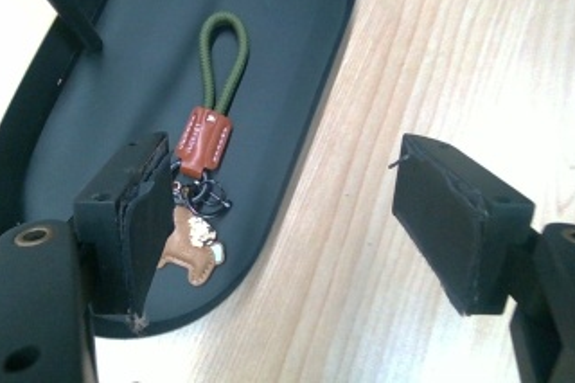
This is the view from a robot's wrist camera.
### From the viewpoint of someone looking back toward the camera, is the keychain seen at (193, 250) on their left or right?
right

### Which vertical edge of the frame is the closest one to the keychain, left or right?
left

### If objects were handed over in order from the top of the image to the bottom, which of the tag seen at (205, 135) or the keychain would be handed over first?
the tag

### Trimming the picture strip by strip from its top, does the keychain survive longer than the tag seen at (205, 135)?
yes

